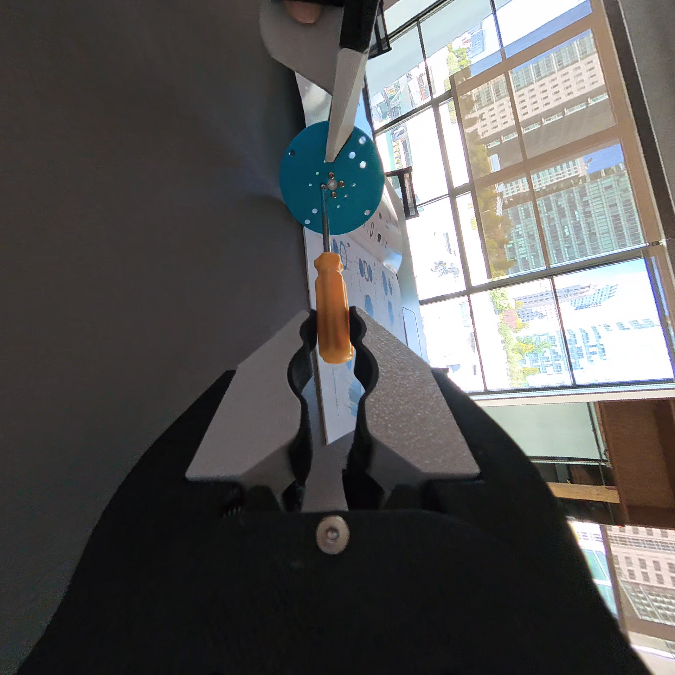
* **the blue plate at (347, 204) depth value:** 0.2 metres
* **the spot at (445, 194) z-depth:** 3.5 metres
* **the orange-handled screwdriver at (331, 310) or the spot at (582, 504) farther away:** the spot at (582, 504)
* **the spot at (585, 41) distance to camera:** 2.8 metres
* **nearest to cam (the spot at (598, 477)|the spot at (354, 189)):** the spot at (354, 189)
